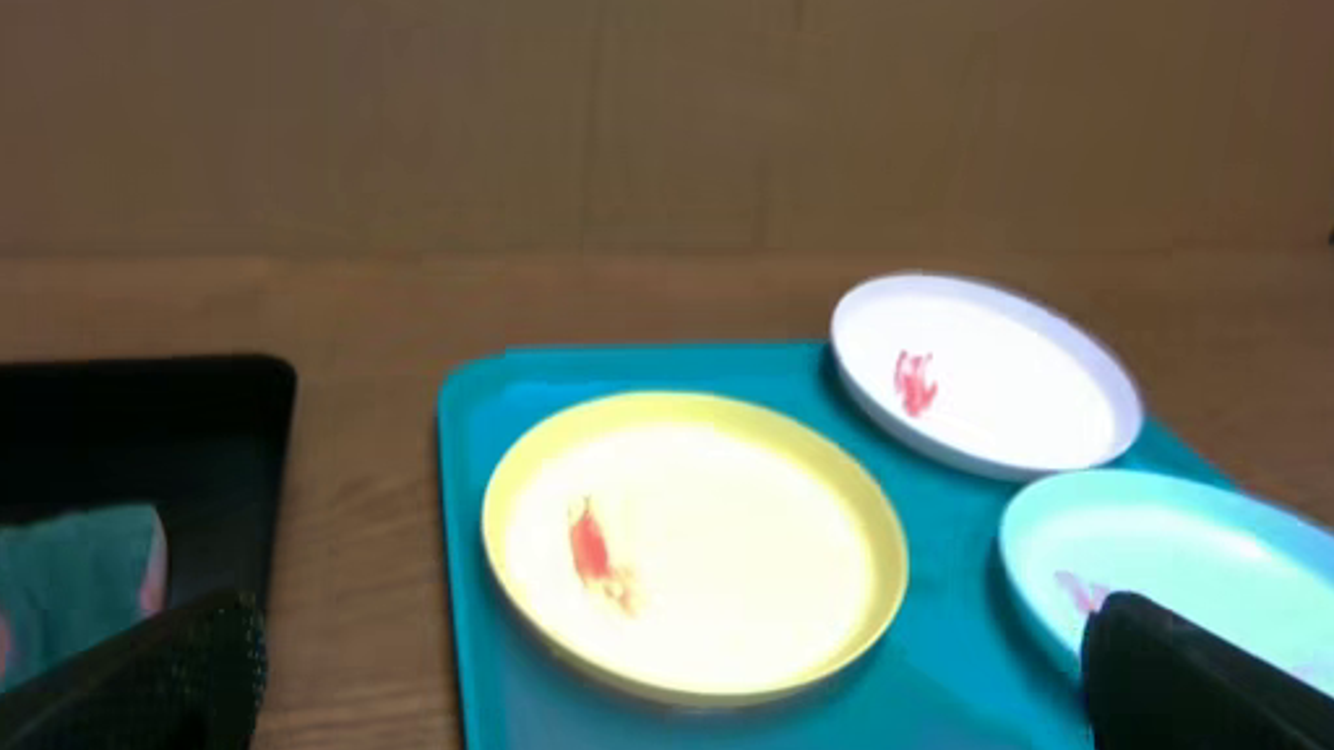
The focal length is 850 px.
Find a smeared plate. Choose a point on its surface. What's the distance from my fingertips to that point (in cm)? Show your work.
Where the fingertips would meet: pixel (665, 630), depth: about 9.5 cm
Smeared plate: pixel (980, 378), depth: about 52.9 cm
Forward = object depth - fingertip depth = 52.9 - 9.5 = 43.4 cm
Right of the fingertips: about 19.3 cm
Down from the fingertips: about -0.4 cm
Straight-line distance = sqrt(forward^2 + right^2 + down^2) = sqrt(43.4^2 + 19.3^2 + (-0.4)^2) = 47.5 cm
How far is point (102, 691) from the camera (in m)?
0.069
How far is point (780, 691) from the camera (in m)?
0.307
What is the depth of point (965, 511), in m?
0.430
